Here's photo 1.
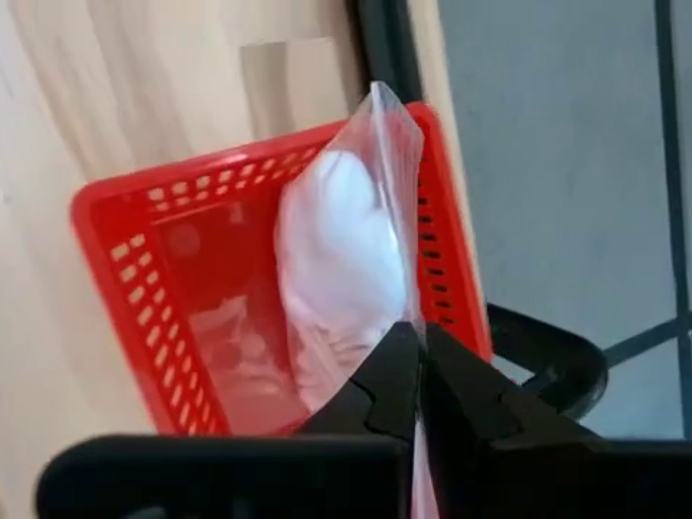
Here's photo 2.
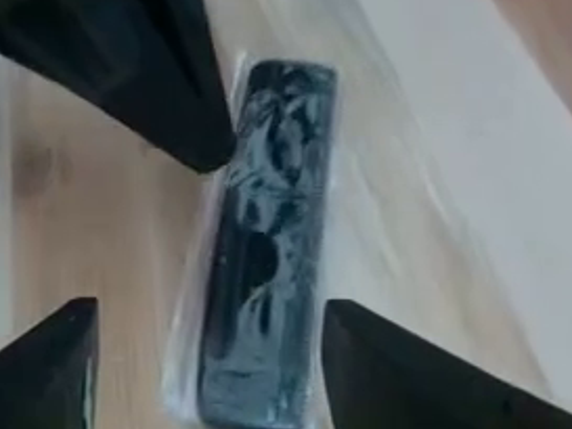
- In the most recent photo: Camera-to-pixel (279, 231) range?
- 19.6 cm
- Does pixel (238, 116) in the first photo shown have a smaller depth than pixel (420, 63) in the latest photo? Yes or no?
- yes
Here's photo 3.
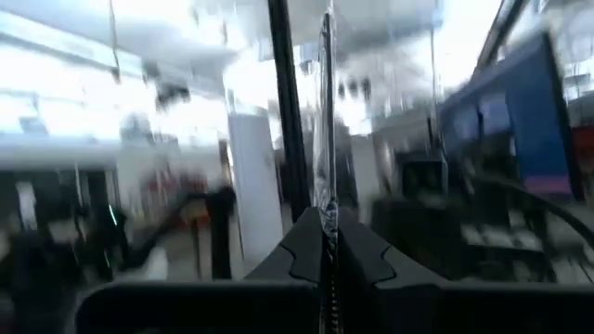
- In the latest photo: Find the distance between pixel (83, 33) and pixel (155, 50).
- 68.2 cm
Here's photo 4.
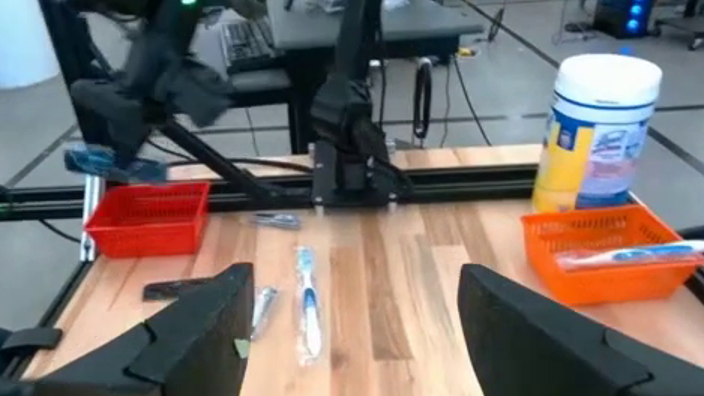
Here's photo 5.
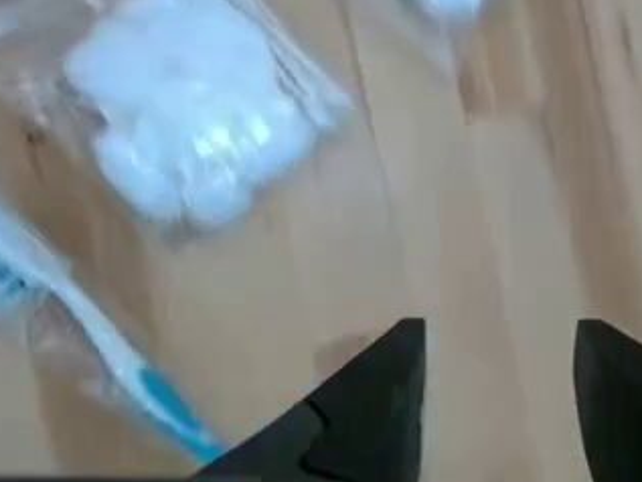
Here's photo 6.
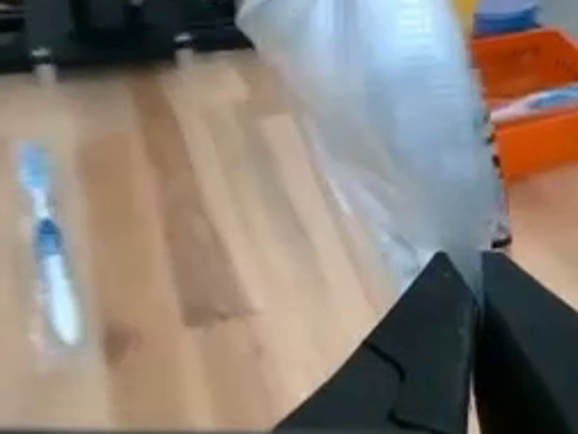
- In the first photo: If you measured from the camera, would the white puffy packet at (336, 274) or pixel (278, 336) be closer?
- the white puffy packet at (336, 274)
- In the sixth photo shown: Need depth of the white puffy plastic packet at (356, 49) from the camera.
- 11.4 cm
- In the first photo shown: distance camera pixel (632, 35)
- 129.5 cm
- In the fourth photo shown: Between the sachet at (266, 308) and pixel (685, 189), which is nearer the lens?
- the sachet at (266, 308)
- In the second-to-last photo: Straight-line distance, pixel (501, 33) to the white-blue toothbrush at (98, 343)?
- 20.8 cm
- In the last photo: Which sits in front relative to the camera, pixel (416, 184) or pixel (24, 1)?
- pixel (416, 184)
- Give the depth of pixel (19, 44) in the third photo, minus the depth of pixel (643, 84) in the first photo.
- 162.2 cm
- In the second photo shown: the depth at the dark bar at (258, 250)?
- 19.2 cm
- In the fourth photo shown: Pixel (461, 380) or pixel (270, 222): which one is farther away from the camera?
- pixel (270, 222)
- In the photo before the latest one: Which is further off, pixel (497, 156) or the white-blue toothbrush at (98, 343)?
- pixel (497, 156)
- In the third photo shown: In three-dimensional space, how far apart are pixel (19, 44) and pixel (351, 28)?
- 343.9 cm
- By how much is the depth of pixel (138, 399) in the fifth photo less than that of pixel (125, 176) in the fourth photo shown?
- 31.6 cm
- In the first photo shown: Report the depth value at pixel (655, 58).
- 133.8 cm
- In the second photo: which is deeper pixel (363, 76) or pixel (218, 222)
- pixel (363, 76)
